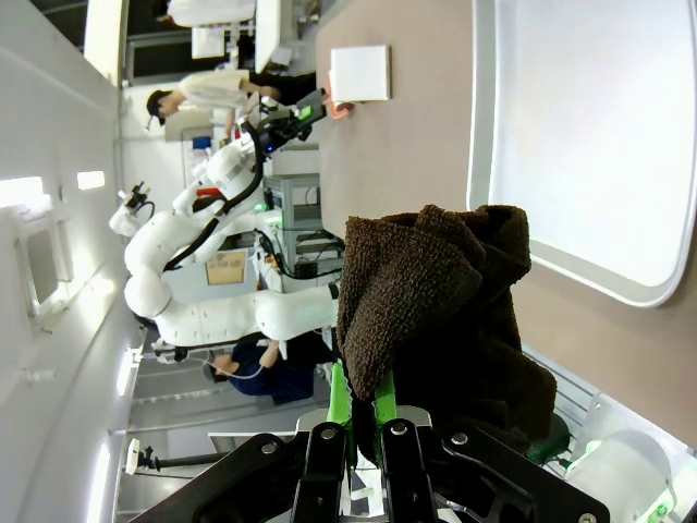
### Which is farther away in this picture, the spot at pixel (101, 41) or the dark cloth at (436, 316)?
spot at pixel (101, 41)

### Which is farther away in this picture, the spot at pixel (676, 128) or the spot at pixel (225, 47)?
spot at pixel (225, 47)

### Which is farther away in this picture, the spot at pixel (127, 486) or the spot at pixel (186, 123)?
spot at pixel (186, 123)

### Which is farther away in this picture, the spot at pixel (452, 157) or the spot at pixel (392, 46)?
spot at pixel (392, 46)

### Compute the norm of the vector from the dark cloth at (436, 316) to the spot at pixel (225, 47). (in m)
5.49

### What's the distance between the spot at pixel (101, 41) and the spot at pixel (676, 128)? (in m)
6.61

